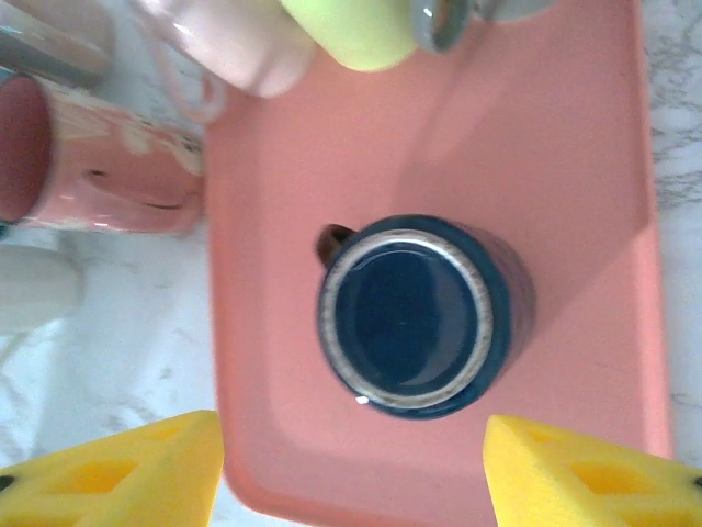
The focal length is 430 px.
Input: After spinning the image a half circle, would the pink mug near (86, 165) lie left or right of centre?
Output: right
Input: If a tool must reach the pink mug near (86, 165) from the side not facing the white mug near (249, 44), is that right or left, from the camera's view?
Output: left
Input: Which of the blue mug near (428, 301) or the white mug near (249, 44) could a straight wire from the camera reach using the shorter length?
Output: the blue mug
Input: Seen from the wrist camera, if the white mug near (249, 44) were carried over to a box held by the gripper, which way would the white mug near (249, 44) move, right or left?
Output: right
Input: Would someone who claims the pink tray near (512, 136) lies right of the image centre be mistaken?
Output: no
